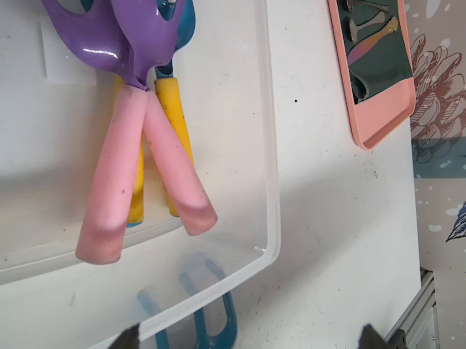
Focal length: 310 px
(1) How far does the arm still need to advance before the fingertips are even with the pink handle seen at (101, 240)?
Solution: About 83 millimeters.
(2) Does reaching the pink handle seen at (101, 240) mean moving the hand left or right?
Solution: Left.
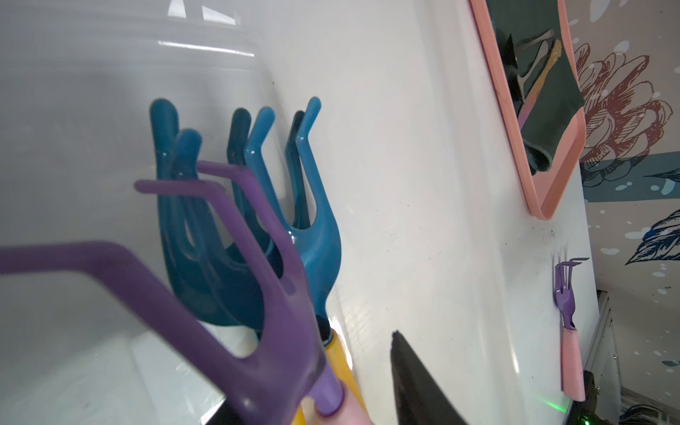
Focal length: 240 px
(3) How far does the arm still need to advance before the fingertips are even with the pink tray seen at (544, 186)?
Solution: About 266 millimeters.
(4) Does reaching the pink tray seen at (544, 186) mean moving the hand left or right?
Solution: Right.
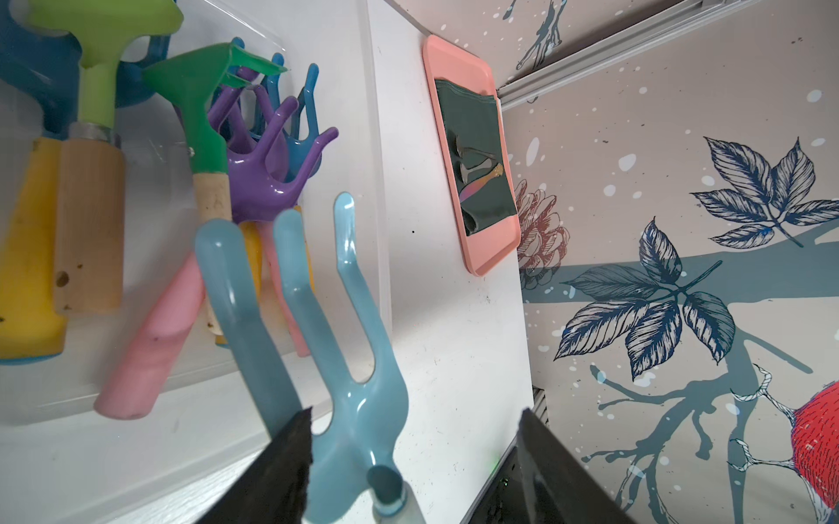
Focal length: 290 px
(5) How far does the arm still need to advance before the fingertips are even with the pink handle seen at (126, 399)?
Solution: About 47 millimeters.
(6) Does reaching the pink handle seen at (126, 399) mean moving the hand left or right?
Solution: Left.
